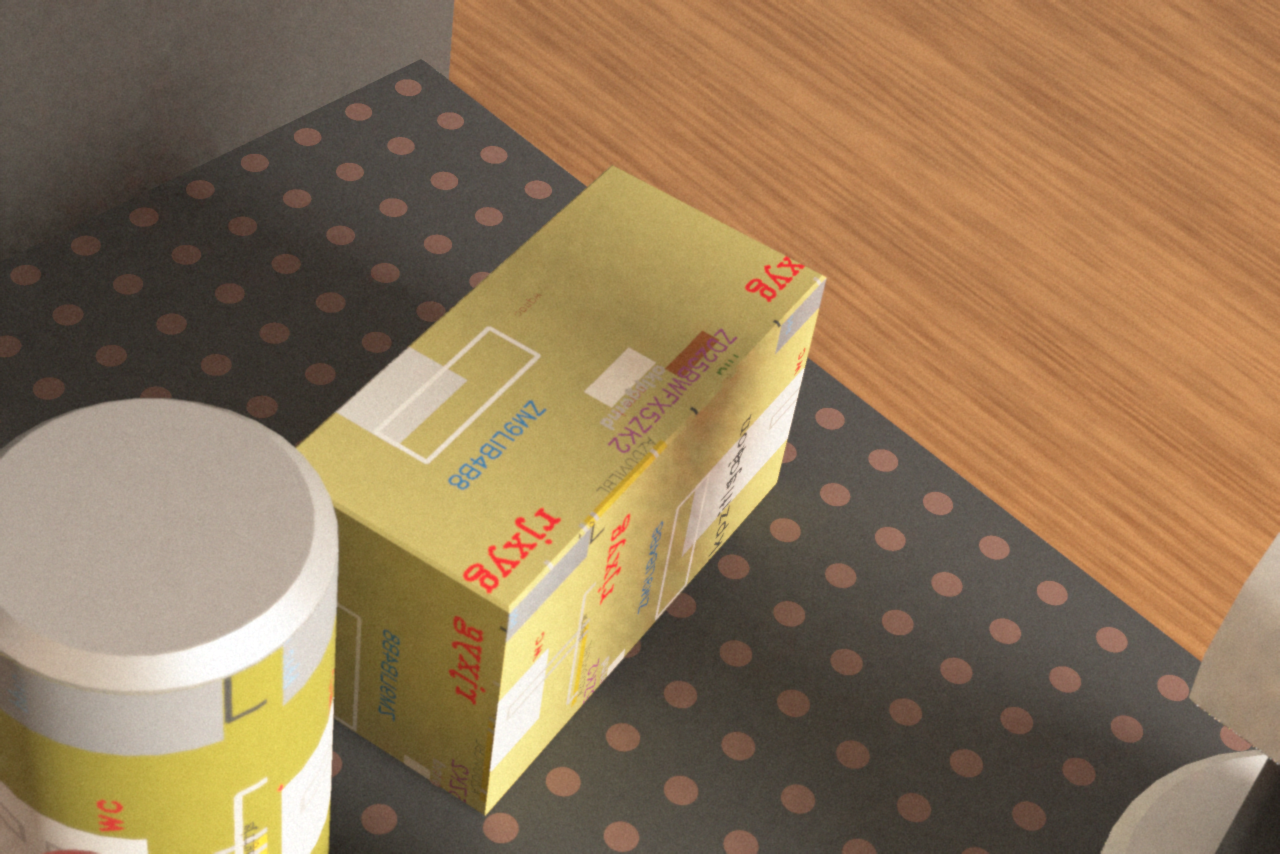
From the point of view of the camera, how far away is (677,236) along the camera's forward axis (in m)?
0.529

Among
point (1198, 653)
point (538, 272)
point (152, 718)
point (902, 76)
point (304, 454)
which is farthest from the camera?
point (902, 76)

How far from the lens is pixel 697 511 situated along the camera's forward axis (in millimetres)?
528

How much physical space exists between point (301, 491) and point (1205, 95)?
1.645 meters

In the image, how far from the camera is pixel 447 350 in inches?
19.47

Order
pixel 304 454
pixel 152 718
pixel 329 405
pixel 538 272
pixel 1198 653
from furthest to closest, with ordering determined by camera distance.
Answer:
pixel 1198 653 > pixel 329 405 > pixel 538 272 > pixel 304 454 > pixel 152 718

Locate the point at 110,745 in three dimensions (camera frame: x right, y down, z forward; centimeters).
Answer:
(-8.9, 5.4, 38.2)

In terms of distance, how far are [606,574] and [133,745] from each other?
0.136m

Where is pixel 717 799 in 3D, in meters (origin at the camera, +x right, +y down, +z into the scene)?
(0.017, 0.084, 0.511)

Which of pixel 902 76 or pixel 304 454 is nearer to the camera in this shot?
pixel 304 454

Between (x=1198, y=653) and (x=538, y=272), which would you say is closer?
(x=538, y=272)

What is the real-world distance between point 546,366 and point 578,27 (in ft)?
4.685

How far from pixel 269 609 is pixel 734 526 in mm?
203

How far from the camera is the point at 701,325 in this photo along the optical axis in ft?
1.671

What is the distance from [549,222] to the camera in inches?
20.74

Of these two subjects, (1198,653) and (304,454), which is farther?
(1198,653)

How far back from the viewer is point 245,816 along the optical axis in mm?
409

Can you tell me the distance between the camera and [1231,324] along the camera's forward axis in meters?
1.730

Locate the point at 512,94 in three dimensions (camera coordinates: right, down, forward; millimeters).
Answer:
(-102, -266, 1816)

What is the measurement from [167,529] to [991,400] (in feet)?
4.259

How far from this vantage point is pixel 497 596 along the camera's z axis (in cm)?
45.0

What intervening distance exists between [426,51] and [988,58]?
51.60 inches

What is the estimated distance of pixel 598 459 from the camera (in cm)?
47.8
